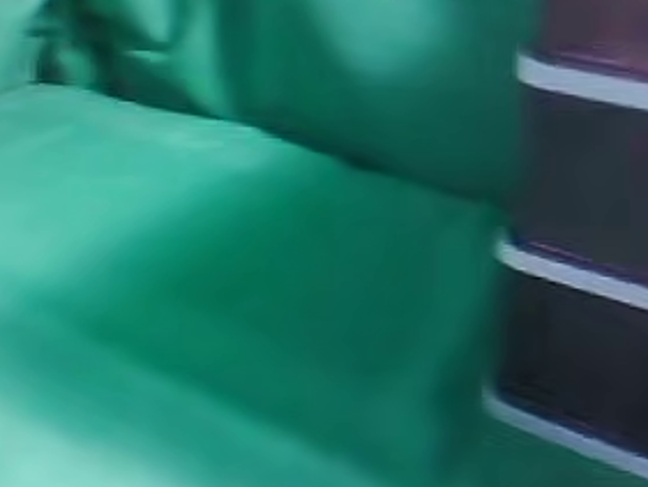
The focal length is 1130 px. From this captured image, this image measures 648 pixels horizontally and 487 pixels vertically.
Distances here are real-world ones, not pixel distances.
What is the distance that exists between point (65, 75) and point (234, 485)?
610 millimetres

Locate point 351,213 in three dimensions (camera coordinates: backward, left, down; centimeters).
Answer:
(-82.9, -2.0, -2.2)

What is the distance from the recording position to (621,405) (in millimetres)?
573

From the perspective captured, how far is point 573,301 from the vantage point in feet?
1.851

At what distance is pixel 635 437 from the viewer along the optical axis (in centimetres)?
57.7

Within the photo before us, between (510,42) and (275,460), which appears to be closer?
(275,460)

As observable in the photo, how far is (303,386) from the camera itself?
2.115ft

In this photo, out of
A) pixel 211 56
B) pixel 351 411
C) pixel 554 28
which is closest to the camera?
pixel 554 28

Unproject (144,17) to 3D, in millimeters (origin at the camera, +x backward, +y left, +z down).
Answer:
(-1002, 159, -200)

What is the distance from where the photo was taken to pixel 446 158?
0.883 m

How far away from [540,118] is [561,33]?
1.54 inches

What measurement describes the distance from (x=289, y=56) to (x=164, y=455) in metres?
0.443

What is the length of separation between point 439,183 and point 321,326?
23.7cm

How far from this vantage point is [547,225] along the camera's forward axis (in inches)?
21.90

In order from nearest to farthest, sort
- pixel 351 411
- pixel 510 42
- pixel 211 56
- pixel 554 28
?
1. pixel 554 28
2. pixel 351 411
3. pixel 510 42
4. pixel 211 56

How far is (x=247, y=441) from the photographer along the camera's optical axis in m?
0.598

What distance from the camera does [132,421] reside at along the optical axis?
1.991 ft

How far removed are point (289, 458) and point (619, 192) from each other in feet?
0.685

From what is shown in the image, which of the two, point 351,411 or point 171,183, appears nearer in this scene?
point 351,411

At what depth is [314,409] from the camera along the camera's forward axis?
2.053 feet

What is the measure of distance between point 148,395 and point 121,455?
0.182 feet

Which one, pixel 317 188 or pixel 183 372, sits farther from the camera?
pixel 317 188

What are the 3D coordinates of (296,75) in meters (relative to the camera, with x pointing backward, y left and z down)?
(-0.939, 0.023, -0.138)
